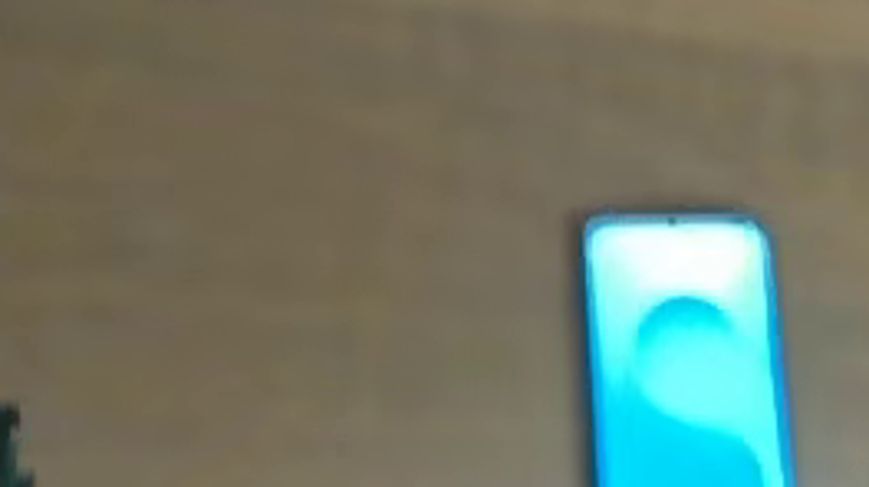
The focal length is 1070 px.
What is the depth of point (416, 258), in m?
0.40
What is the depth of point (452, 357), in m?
0.39
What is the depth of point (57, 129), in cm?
37.6
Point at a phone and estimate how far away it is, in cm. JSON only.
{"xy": [683, 324], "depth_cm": 40.3}
